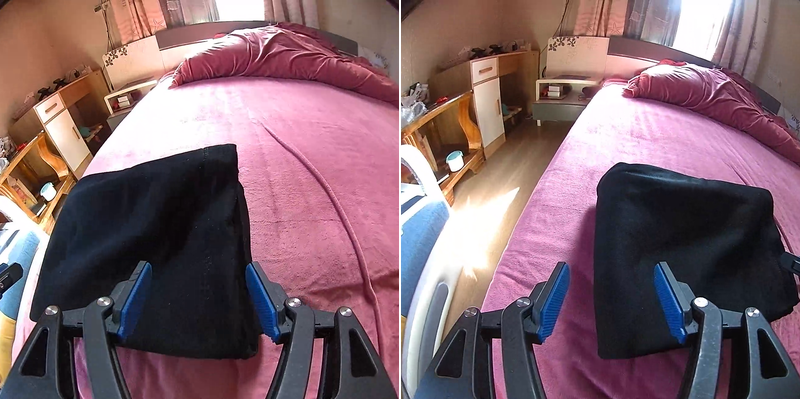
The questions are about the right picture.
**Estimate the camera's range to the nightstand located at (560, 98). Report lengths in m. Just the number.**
1.413

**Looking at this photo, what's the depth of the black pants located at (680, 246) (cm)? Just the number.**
18.6

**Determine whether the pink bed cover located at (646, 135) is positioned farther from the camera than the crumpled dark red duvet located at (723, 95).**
no

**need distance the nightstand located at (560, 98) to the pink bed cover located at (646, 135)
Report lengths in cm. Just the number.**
121.1

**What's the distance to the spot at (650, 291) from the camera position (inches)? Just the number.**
5.8

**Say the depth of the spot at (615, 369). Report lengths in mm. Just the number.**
137

